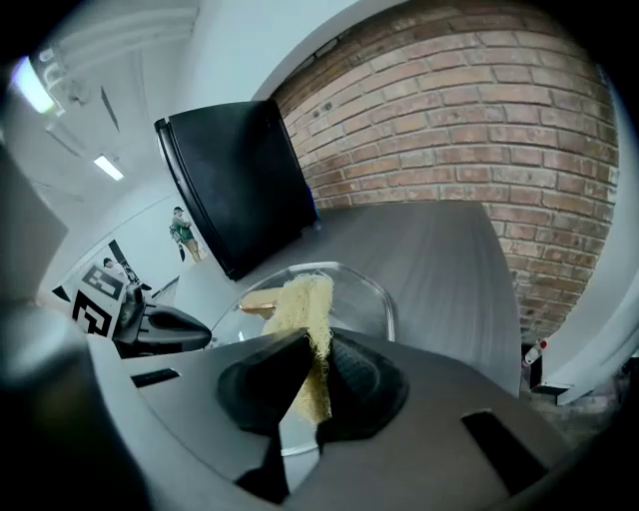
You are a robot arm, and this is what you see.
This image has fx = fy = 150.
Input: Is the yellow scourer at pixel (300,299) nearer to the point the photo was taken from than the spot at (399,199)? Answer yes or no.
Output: Yes
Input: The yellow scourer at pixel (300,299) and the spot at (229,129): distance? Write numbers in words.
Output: Forty-nine centimetres
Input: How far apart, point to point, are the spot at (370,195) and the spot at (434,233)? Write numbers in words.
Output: Thirty-seven centimetres
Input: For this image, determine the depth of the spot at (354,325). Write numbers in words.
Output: Eighteen centimetres
